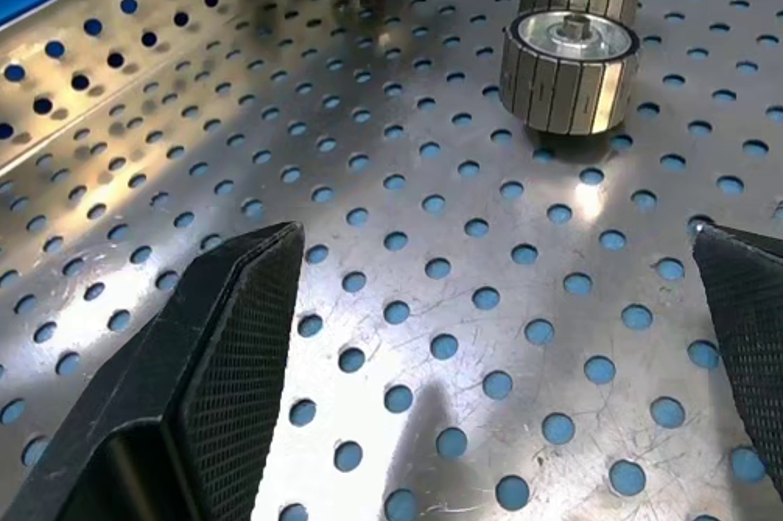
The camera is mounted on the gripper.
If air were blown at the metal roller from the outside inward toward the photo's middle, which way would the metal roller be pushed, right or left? Left.
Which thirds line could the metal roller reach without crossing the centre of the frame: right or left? Right.
